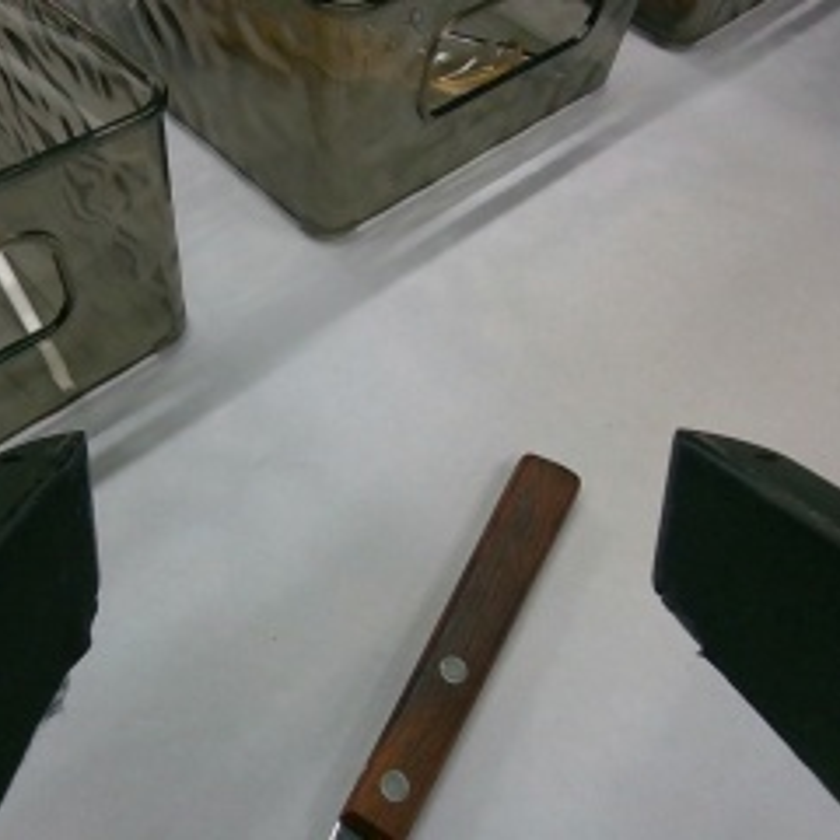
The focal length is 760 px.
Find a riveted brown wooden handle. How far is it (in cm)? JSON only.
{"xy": [526, 519], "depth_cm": 18.2}
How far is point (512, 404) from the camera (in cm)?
21.2
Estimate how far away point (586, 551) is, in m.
0.189
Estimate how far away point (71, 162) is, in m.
0.151
